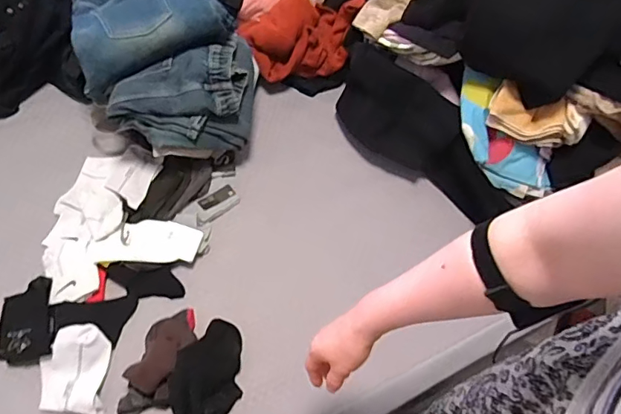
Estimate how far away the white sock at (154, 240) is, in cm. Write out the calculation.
Edges: (91, 243), (206, 242)
Actual size: about 21.9 cm
Size in the image = sqrt((206 - 91)^2 + (243 - 242)^2) = 115 px
Focal length: about 490 px
Distance = focal length * actual size / size in the image = 490 * 21.9 / 115 = 93.3 cm
